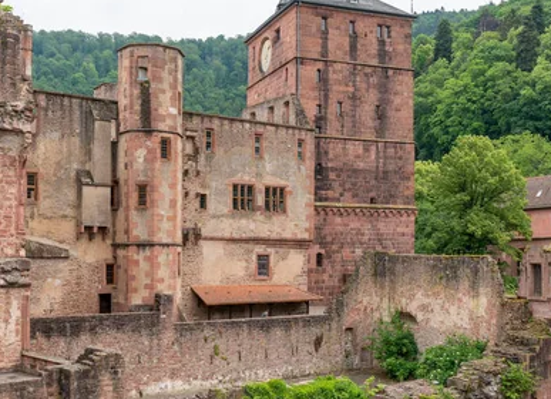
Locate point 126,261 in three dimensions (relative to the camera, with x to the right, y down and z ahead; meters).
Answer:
(-5.25, 2.17, 25.40)

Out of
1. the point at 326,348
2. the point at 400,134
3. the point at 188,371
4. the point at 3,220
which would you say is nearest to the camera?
the point at 3,220

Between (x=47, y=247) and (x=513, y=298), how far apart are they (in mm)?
15888

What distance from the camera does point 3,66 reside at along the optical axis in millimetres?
18996

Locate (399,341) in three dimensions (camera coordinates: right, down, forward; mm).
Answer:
(4596, 5262, 27453)

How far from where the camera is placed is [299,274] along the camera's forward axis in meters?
31.1

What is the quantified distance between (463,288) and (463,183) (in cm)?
1108

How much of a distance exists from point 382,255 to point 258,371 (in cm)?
735

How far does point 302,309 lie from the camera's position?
2998cm

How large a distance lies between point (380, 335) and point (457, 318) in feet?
10.6

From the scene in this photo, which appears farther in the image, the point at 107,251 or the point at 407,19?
the point at 407,19

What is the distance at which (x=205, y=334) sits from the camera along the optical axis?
77.1 feet

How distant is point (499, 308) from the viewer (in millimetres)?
24930

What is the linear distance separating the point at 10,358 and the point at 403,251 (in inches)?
817

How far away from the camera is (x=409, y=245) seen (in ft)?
115

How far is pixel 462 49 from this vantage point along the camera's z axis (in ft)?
255

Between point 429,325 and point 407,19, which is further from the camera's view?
point 407,19

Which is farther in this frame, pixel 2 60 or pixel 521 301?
pixel 521 301

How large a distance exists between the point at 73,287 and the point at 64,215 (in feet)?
8.18

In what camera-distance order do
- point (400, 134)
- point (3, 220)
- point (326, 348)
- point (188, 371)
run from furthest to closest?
point (400, 134) > point (326, 348) > point (188, 371) > point (3, 220)

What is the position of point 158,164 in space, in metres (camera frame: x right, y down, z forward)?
(-4.12, -1.23, 25.47)

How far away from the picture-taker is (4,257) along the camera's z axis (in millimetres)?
18751

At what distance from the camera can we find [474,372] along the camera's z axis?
2256 centimetres
